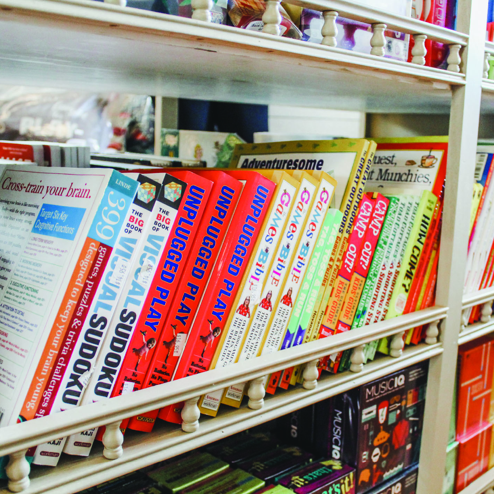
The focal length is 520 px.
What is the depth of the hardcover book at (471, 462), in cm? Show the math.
Opposite edges: (490, 424), (455, 492)
Actual size ≈ 17.2 cm
Size in pixels = √((490 - 455)² + (492 - 424)²) = 76 px
Distance = focal length × actual size / size in pixels = 520 × 17.2 / 76 = 117.7 cm
